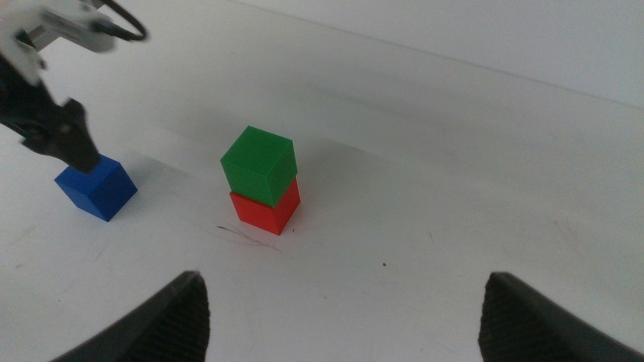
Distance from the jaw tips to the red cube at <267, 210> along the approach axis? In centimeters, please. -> ~31 centimeters
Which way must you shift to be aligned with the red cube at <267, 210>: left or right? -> left
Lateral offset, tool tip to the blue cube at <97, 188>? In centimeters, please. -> 24 centimeters to the left
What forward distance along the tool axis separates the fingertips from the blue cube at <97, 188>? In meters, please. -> ~0.34 meters
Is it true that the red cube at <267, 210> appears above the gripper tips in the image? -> yes
